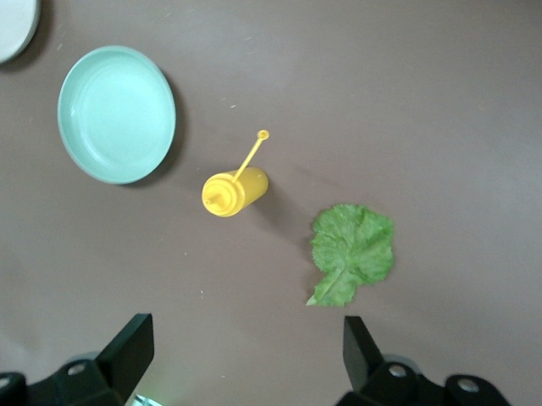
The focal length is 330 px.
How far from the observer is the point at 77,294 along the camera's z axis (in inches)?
22.93

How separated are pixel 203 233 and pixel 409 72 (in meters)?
0.368

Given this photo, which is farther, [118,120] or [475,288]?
[118,120]

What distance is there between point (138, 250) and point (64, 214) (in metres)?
0.151

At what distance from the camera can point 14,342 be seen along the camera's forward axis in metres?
0.632

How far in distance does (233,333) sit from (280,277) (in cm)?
12.9

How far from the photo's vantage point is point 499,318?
43.8 cm

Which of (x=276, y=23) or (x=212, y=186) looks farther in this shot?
(x=276, y=23)

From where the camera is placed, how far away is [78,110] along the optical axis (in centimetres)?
51.6

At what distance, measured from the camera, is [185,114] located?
1.607 feet

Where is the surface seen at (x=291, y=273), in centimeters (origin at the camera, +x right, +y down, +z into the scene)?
(2.8, 10.4, 49.2)

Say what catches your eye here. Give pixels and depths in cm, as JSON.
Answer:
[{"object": "beige plate", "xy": [13, 25], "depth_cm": 52.0}, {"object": "mint-green plate", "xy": [116, 114], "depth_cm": 50.8}, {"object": "lettuce leaf", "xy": [351, 249], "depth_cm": 46.0}, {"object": "bottle", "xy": [234, 190], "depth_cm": 33.4}]

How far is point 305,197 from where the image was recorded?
18.52 inches

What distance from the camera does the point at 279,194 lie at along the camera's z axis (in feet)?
1.568

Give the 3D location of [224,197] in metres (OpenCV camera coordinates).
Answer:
(-0.049, -0.007, 0.335)

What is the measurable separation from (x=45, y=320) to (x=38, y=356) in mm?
80

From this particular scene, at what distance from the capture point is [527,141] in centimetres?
40.1

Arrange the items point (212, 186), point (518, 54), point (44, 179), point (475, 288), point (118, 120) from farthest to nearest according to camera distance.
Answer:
1. point (44, 179)
2. point (118, 120)
3. point (475, 288)
4. point (518, 54)
5. point (212, 186)
